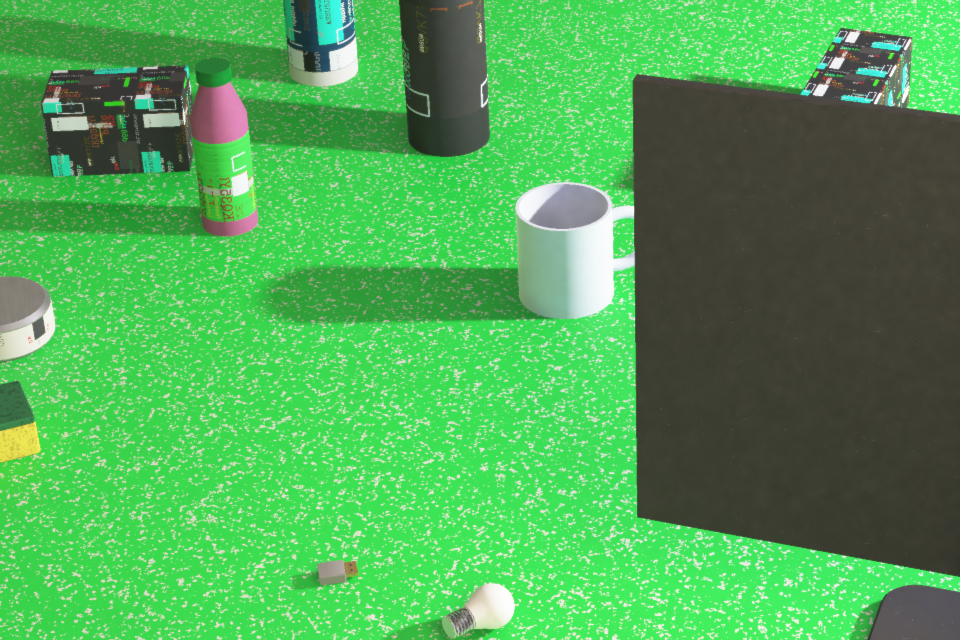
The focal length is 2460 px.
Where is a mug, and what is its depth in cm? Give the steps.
Position in the image: (567, 249)
Endpoints: (575, 183), (575, 317)
Size in the image = 317 − 183 = 134 px
True size ≈ 11.3 cm
Depth = focal length × true size / size in the image = 2460 × 11.3 / 134 = 207.4 cm
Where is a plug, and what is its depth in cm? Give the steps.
Position in the image: (336, 571)
Endpoints: (318, 574), (357, 569)
Size in the image = √((357 − 318)² + (574 − 569)²) = 39 px
True size ≈ 2.8 cm
Depth = focal length × true size / size in the image = 2460 × 2.8 / 39 = 176.6 cm
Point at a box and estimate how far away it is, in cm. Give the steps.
Position in the image: (118, 121)
Endpoints: (115, 68), (119, 173)
Size in the image = √((119 − 115)² + (173 − 68)²) = 105 px
True size ≈ 9.7 cm
Depth = focal length × true size / size in the image = 2460 × 9.7 / 105 = 227.3 cm
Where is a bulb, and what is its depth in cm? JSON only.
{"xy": [481, 611], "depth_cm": 166.9}
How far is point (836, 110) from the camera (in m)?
1.42
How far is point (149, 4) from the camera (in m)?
2.56
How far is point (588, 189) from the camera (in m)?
2.03
